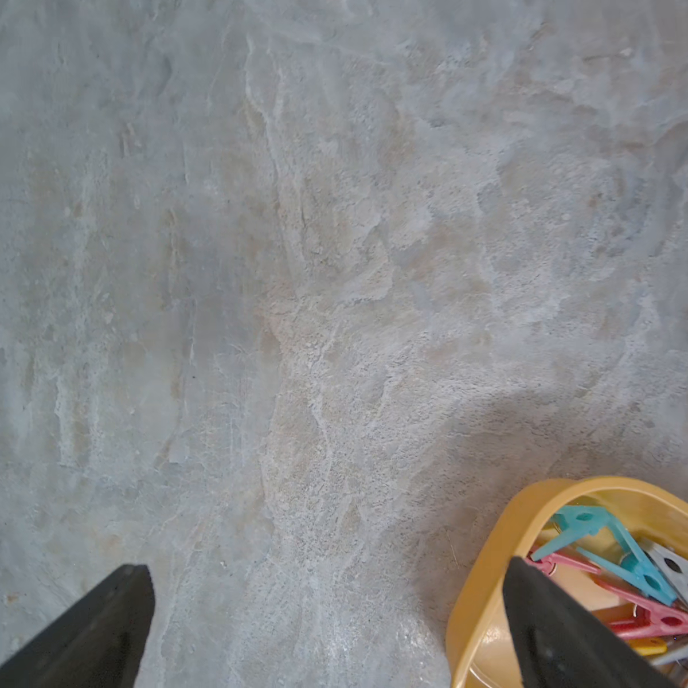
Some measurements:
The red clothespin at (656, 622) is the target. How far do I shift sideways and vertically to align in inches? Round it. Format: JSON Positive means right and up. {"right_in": 7, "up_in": -6}
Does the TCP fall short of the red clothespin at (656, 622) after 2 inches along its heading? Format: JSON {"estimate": true}
